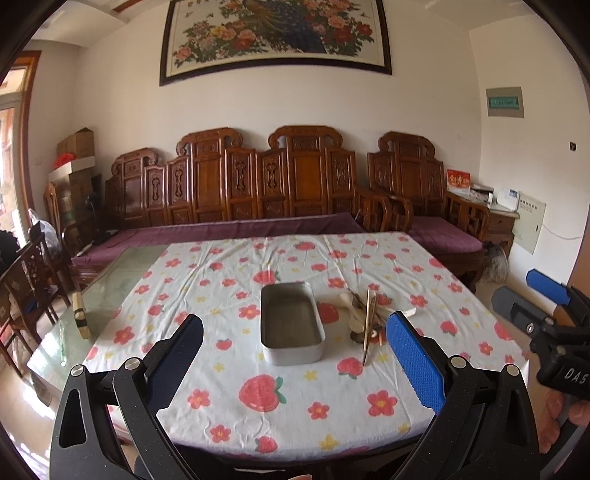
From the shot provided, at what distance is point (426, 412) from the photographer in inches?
10.54

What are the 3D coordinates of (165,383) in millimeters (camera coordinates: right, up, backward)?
(-51, -52, -67)

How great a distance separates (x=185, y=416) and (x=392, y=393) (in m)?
0.365

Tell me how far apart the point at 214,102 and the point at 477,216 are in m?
2.031

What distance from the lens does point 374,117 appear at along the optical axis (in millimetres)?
1413

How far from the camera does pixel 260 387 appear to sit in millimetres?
351

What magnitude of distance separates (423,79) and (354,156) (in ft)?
3.296

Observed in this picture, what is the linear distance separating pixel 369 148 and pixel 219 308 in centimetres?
152.6

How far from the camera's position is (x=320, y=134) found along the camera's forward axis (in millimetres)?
1427

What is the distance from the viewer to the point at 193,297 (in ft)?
1.936

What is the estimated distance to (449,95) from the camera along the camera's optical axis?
127.7cm

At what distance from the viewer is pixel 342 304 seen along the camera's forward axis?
559 millimetres

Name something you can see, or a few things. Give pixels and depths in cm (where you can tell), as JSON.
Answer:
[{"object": "dark band", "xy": [83, 321]}, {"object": "white strawberry-and-flower tablecloth", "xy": [257, 414], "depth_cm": 30.1}]

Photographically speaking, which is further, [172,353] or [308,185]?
[308,185]

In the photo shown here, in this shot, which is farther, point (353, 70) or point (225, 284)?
point (353, 70)

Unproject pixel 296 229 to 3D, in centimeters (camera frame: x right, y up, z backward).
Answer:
(0.9, 12.6, -132.3)

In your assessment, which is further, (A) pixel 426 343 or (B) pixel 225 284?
(B) pixel 225 284

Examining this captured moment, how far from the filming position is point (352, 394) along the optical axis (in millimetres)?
330
